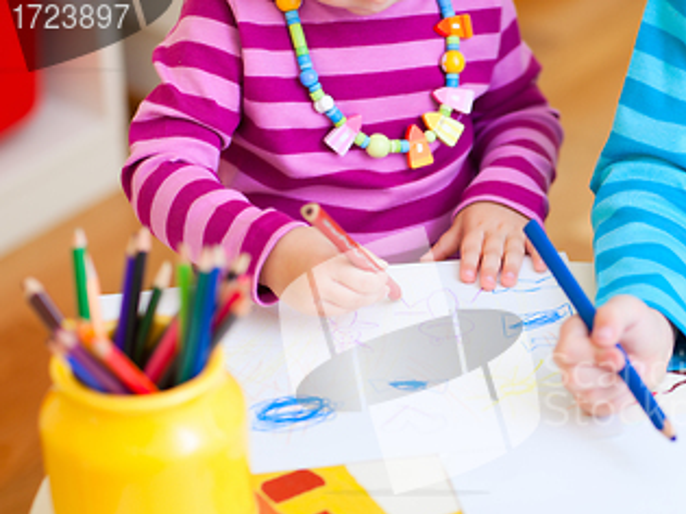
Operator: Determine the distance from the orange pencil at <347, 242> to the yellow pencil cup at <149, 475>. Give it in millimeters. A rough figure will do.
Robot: 290
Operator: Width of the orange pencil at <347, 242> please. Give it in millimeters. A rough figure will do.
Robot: 10
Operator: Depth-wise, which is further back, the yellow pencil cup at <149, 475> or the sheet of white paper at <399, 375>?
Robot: sheet of white paper
